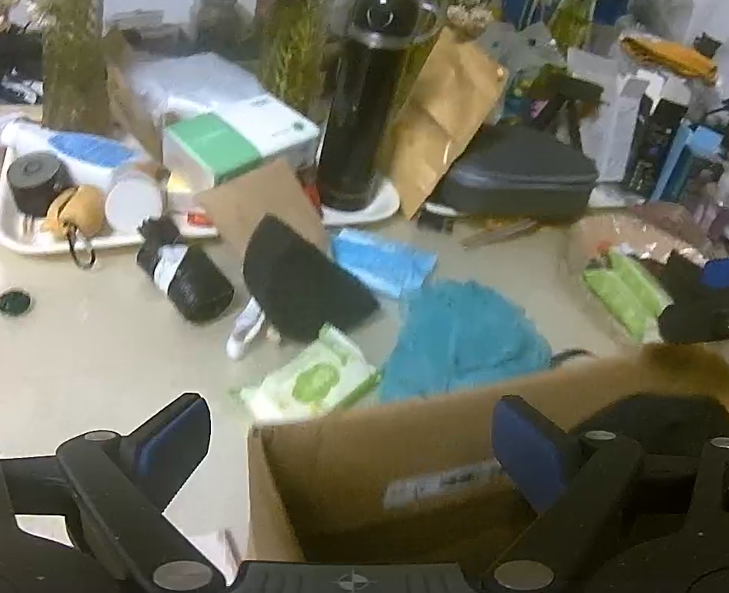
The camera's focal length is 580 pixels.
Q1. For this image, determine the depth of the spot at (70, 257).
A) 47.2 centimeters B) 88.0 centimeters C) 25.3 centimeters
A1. A

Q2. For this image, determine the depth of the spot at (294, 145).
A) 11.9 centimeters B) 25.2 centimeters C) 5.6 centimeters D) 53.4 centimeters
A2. D

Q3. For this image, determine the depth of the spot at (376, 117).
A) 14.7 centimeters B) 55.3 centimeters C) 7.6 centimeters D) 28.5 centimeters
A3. B

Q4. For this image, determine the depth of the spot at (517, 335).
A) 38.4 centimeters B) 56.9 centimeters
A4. A

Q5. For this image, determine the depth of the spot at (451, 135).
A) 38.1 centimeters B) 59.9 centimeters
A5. B

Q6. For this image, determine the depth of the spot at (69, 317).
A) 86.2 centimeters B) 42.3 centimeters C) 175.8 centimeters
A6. B

